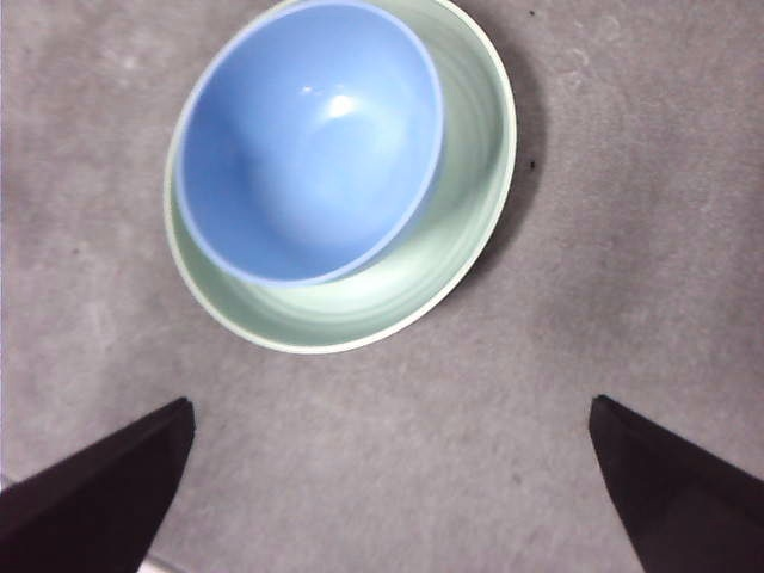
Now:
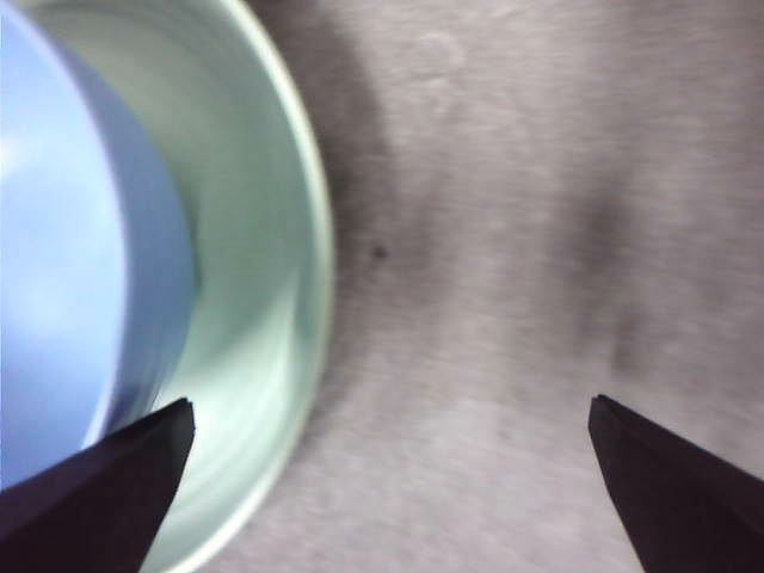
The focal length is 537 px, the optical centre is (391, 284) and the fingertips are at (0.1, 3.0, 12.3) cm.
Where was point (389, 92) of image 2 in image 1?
[546, 79]
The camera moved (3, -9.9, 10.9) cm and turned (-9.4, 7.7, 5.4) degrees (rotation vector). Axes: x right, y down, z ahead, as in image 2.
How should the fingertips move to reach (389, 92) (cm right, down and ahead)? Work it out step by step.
In image 1: (546, 79)
Lens distortion: small
Corrected for the turn = (546, 79) rotated by (9.4, -7.7, -5.4) degrees = (455, -34)
Shift in y = -34 − 92 = -126 px
Pixels from centre = -34 − 284 = -318 px
Depth = (focal length × move down − pixels from centre × move ahead) / shift = (537 × (-9.9) − (-318) × 10.9) / (-126) = (-5316.3 − (-3466.2)) / (-126) = -1850.1 / (-126) = 14.7 cm
Right of the camera = (x − centre x) × depth / focal length = (389 − 391) × 14.7 / 537 = -0.1 cm
Down from the camera = (y − centre y) × depth / focal length = (92 − 284) × 14.7 / 537 = -5.3 cm
From the fingertips = (right, down, depth) − fingertips = (-0.1, -5.3, 14.7) − (0.1, 3.0, 12.3) = (-0.2, -8.3, 2.4) cm
Is that point where the fingertips would close? no
